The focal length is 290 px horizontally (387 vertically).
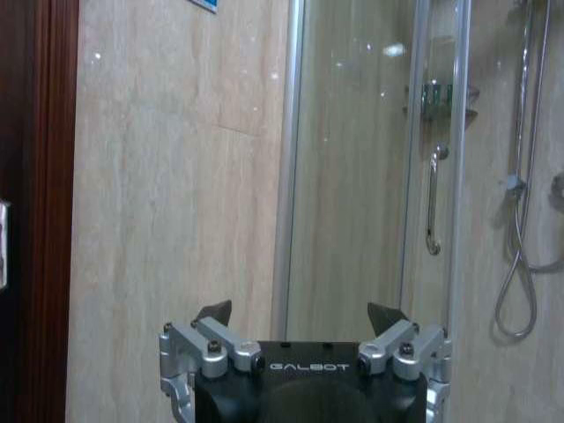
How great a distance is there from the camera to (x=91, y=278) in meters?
0.572

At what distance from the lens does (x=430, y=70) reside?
551mm

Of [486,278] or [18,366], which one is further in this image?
[486,278]

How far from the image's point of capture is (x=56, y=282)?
0.527 m

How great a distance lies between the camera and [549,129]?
1.071 meters

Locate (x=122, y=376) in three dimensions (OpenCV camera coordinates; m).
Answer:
(-0.351, 0.261, 0.615)

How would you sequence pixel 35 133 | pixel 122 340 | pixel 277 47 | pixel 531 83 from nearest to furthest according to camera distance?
pixel 35 133, pixel 122 340, pixel 277 47, pixel 531 83

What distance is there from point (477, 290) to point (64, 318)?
55.55 inches

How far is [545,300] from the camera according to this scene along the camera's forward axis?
3.472 ft

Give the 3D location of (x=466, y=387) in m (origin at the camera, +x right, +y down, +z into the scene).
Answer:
(0.786, 0.560, 1.240)

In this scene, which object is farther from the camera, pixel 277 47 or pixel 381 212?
pixel 277 47

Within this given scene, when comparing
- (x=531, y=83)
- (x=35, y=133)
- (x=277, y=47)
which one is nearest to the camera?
(x=35, y=133)

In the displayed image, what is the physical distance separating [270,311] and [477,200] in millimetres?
985

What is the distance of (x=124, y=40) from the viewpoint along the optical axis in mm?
590

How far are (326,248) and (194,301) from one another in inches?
13.53

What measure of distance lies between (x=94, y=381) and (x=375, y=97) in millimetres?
747

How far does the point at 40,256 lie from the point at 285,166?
571 millimetres

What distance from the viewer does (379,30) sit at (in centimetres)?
64.3

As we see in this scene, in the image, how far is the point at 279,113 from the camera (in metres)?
0.843

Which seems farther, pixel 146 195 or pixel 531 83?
pixel 531 83

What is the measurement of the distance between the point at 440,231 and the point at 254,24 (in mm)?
604

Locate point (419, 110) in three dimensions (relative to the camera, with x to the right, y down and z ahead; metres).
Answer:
(0.263, -0.153, 0.560)

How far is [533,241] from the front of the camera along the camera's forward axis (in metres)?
1.091
